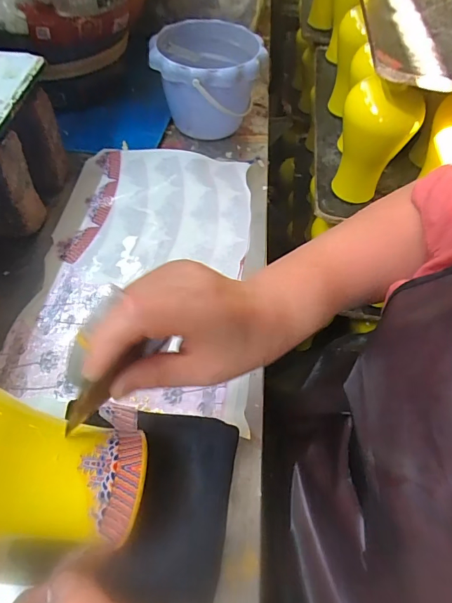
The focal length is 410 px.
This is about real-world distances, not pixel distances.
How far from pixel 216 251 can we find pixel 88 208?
176 millimetres

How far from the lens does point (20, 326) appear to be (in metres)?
0.41

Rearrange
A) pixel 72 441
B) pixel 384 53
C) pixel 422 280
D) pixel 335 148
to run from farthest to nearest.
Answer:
pixel 335 148 → pixel 384 53 → pixel 422 280 → pixel 72 441

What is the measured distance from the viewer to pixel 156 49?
52.2 centimetres

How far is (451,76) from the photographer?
1.481 feet

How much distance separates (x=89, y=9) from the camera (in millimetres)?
476

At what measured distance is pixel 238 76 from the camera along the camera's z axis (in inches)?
20.53

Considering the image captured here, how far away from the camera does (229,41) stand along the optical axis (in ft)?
1.96

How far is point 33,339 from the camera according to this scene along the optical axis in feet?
1.32

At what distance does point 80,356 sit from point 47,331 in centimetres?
21.6

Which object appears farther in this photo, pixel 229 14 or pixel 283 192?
pixel 283 192

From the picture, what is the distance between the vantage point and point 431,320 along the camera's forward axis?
23.3 cm

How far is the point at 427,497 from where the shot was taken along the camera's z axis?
0.657 ft

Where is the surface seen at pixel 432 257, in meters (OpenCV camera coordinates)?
(0.162, -0.034, 0.318)

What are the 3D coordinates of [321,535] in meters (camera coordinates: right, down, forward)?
(0.072, 0.177, 0.309)

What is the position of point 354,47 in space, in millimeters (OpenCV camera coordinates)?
(236, -465, 745)

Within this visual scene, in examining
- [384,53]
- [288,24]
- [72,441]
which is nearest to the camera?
[72,441]

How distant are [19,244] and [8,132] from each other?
4.79 inches

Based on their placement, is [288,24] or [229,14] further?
[288,24]

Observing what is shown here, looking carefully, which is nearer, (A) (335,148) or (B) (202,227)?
(B) (202,227)

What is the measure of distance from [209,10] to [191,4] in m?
0.03

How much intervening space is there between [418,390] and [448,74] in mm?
408

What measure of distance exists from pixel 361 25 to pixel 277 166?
0.55m
